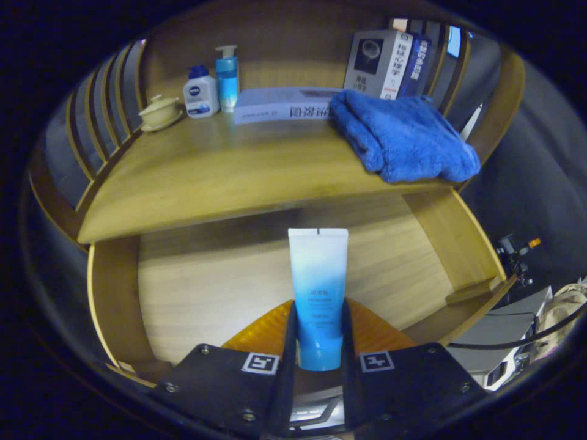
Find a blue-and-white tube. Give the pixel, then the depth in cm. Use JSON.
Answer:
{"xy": [318, 293], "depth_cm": 12.0}

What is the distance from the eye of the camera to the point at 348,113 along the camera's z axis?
0.220 metres

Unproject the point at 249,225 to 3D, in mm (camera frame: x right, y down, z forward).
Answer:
(-69, 10, 307)

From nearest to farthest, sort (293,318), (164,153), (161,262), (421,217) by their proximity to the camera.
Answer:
(293,318)
(164,153)
(161,262)
(421,217)

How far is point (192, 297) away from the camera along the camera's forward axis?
0.779ft

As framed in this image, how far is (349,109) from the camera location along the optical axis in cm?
22.2

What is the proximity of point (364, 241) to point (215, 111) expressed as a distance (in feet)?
1.261

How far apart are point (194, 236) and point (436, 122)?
1.365 ft

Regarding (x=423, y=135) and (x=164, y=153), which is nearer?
(x=423, y=135)

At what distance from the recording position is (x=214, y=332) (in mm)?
211

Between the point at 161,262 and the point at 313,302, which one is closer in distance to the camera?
the point at 313,302

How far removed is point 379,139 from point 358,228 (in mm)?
174

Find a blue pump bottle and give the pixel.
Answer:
[227,76]

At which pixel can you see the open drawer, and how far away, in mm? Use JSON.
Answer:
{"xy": [213, 287], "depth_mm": 249}

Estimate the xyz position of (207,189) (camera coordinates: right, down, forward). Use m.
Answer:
(-0.088, -0.036, 0.189)

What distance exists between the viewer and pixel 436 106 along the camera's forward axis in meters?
0.206

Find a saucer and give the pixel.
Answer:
(155, 128)

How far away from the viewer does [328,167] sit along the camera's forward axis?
21.0 cm

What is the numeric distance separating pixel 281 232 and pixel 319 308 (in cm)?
19.2

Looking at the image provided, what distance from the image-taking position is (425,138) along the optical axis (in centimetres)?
16.5

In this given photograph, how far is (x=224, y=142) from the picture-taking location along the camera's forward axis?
0.244 m
